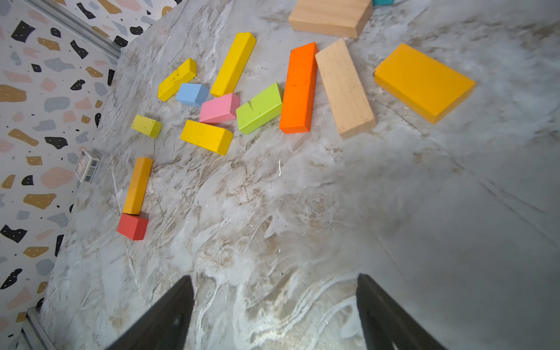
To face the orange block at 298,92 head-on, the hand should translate 2.1 centimeters right and 6.8 centimeters up.
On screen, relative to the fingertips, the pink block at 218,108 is higher.
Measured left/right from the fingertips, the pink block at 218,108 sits 7.8 centimeters left.
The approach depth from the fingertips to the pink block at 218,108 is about 20.5 centimeters.
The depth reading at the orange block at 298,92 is 19.8 centimeters.
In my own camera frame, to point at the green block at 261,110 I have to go up.
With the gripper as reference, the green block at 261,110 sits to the left.
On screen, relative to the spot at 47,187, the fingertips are lower.
